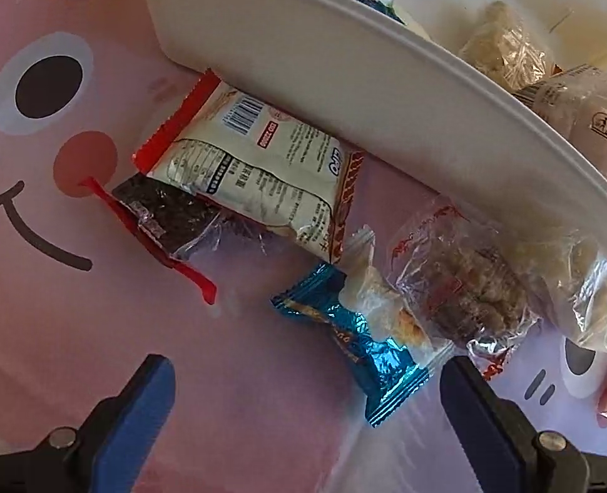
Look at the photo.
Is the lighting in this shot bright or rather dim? The lighting is rather dim, with some shiny reflections on the plastic.
What's the 3D distance the point at column 271, row 12 to the blue wrapper seen at column 356, row 342, in meters? Digits only. 0.125
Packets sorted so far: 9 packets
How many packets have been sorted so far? So far, 9 packets have been sorted.
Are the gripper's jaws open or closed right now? The gripper is open, with its two fingers spread wide apart.
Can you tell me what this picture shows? Two gripper fingers reach over a pink and lilac surface printed with cartoon faces, where several packaged snacks lie beside a white container holding more packets.
